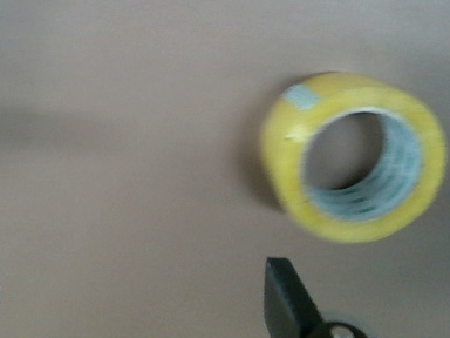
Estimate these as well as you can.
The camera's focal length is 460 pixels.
Prompt: Is a small rightward camera yaw a good way to centre the tape?
A) yes B) no
Response: A) yes

Prompt: Is the tape farther from the left or right edge of the photo?
A) right B) left
Response: B) left

